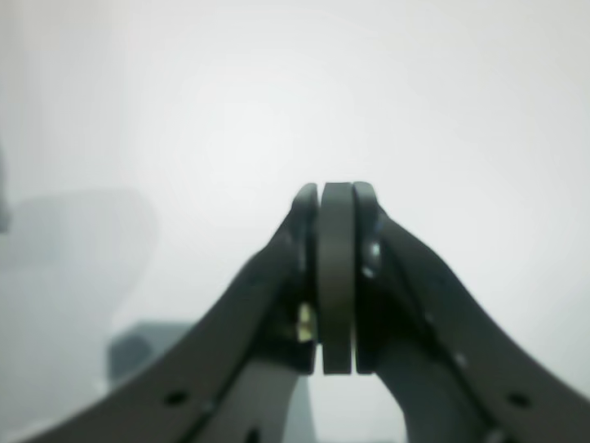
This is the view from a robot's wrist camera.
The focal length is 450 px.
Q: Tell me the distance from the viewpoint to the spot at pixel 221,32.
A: The spot at pixel 221,32 appears at a camera distance of 19.0 centimetres.
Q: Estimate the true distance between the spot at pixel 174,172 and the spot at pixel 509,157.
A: The direct distance between the spot at pixel 174,172 and the spot at pixel 509,157 works out to 15.5 centimetres.
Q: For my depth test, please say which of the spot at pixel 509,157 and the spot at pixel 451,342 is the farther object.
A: Of the spot at pixel 509,157 and the spot at pixel 451,342, the one with the larger depth is the spot at pixel 509,157.
